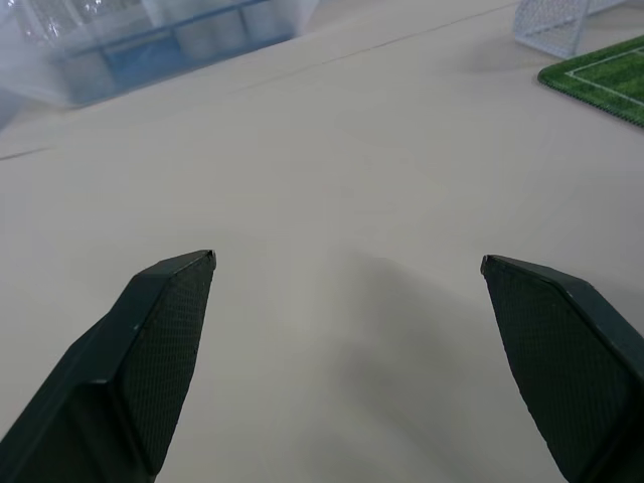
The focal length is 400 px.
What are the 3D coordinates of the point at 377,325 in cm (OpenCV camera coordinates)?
(1.8, 2.7, 13.0)

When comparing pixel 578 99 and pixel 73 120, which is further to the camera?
pixel 73 120

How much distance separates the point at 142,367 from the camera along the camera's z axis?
0.06 meters

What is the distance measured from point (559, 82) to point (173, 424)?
0.889ft

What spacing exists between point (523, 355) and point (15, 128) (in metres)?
0.51

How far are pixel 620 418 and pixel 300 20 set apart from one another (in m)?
0.44

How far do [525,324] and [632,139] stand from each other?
0.549 feet

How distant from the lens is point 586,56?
0.831ft

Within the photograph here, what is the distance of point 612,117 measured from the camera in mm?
207

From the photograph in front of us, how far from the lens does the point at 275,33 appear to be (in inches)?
16.20

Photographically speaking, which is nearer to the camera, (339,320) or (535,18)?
(339,320)

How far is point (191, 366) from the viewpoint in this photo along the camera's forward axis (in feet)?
0.28

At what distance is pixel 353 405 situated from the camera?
0.346 ft

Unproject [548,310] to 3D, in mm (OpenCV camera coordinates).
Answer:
(42, 13, 73)

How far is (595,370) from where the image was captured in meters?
0.06

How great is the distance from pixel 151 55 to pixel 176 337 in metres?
0.42

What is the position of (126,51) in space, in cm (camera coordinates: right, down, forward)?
(-19.8, -19.4, 39.8)

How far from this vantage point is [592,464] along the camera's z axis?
6.2 centimetres

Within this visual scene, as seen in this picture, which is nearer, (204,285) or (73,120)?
(204,285)

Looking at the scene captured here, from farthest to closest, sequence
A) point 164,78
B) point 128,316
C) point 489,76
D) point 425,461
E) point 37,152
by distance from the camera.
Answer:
point 164,78 > point 37,152 > point 489,76 > point 425,461 > point 128,316

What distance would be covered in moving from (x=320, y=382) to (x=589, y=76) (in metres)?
0.24

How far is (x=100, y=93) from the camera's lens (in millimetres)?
407

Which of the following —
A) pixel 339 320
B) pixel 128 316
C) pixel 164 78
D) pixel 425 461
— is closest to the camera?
pixel 128 316
